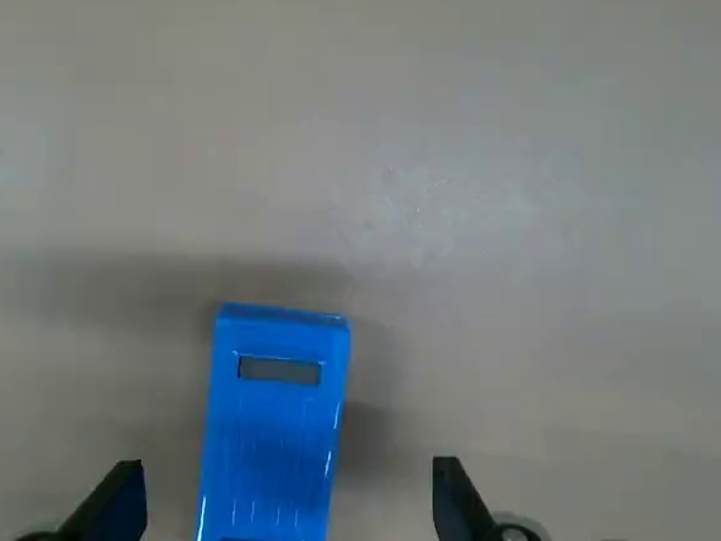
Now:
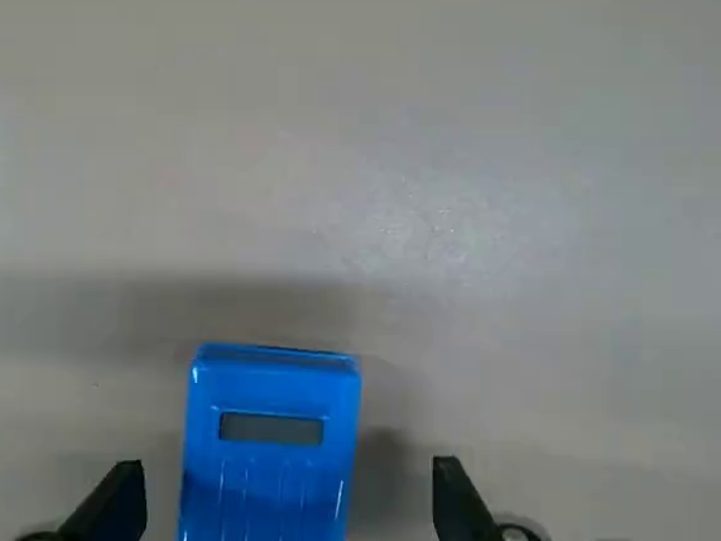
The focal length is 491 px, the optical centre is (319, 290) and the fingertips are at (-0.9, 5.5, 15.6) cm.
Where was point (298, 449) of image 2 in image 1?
[300, 388]
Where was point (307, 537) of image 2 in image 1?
[305, 469]
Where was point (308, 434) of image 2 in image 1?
[308, 376]
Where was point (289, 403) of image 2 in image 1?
[294, 350]
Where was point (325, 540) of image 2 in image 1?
[318, 472]
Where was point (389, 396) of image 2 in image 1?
[377, 363]
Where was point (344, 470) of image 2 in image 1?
[336, 408]
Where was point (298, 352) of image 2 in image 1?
[301, 311]
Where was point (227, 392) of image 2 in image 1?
[245, 340]
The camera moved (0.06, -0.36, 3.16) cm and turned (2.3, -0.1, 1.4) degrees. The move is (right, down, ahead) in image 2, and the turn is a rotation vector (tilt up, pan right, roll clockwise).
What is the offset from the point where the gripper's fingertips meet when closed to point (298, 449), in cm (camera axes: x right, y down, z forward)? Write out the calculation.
Same point in image 1: (300, 388)
Lens distortion: small
Without the rotation = (300, 388) rotated by (-2.3, 0.1, -1.4) degrees = (303, 409)
Shift in y = 409 - 449 = -40 px
Pixels from centre = 409 - 290 = 119 px
Depth = (focal length · move down - pixels from centre · move ahead) / shift = (491 · (-0.36) - 119 · 3.16) / (-40) = (-176.76 - 376.04) / (-40) = -552.8 / (-40) = 13.8 cm
Right of the camera = (x - centre x) · depth / focal length = (298 - 319) · 13.8 / 491 = -0.6 cm
Down from the camera = (y - centre y) · depth / focal length = (449 - 290) · 13.8 / 491 = 4.5 cm
From the fingertips = (right, down, depth) - fingertips = (-0.6, 4.5, 13.8) - (-0.9, 5.5, 15.6) = (0.3, -1.0, -1.8) cm
Between the fingers? maybe
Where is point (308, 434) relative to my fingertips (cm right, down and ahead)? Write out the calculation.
Same point in image 1: (308, 376)
Lens distortion: small
Without the rotation = (308, 376) rotated by (-2.3, 0.1, -1.4) degrees = (311, 397)
Shift in y = 397 - 434 = -37 px
Pixels from centre = 397 - 290 = 107 px
Depth = (focal length · move down - pixels from centre · move ahead) / shift = (491 · (-0.36) - 107 · 3.16) / (-37) = (-176.76 - 338.12) / (-37) = -514.88 / (-37) = 13.9 cm
Right of the camera = (x - centre x) · depth / focal length = (308 - 319) · 13.9 / 491 = -0.3 cm
Down from the camera = (y - centre y) · depth / focal length = (434 - 290) · 13.9 / 491 = 4.1 cm
From the fingertips = (right, down, depth) - fingertips = (-0.3, 4.1, 13.9) - (-0.9, 5.5, 15.6) = (0.6, -1.4, -1.7) cm
Between the fingers? maybe
